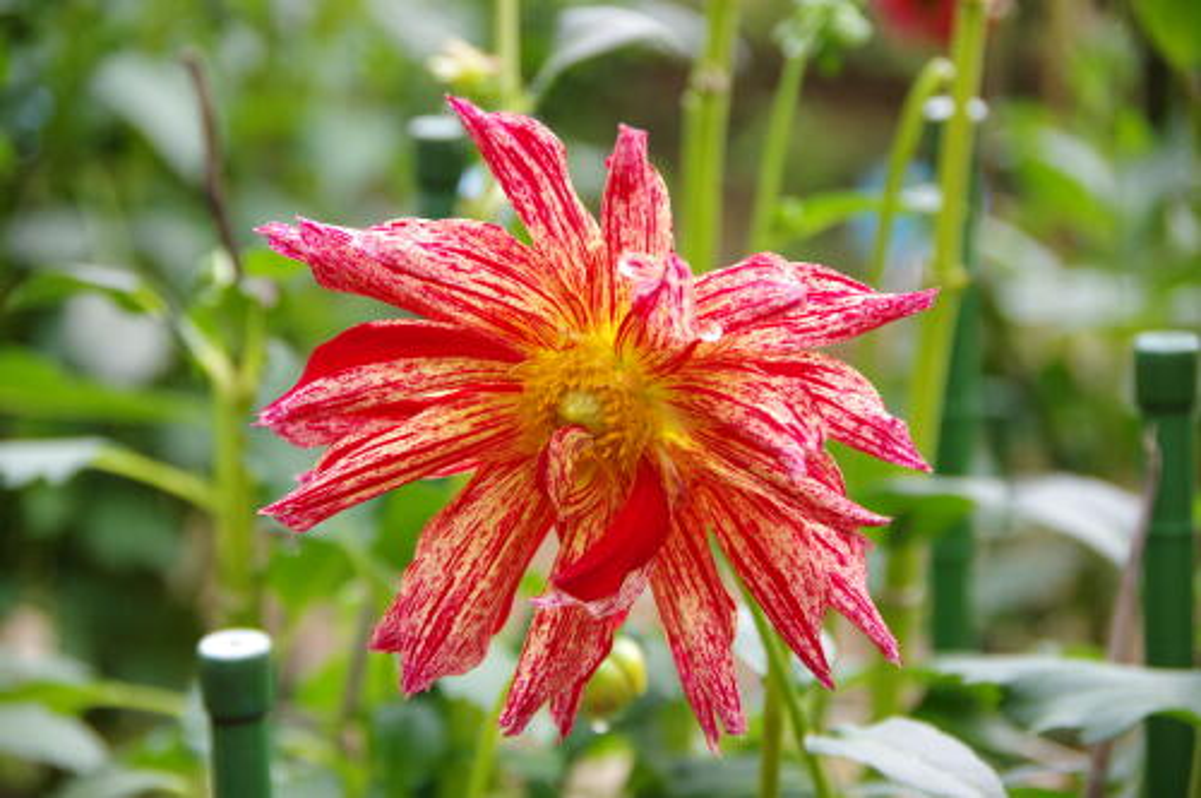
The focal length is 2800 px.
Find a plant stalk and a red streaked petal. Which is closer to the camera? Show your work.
Plant stalk: at (777, 150), depth ≈ 72.5 cm
Red streaked petal: at (431, 270), depth ≈ 53.2 cm
Depths: 53.2 < 72.5
Answer: red streaked petal
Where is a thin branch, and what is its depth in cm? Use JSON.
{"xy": [212, 159], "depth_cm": 66.3}
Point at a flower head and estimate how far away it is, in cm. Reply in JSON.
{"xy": [594, 426], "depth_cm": 54.8}
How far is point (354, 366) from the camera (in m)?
0.538
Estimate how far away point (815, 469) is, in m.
0.529
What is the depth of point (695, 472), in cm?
54.2
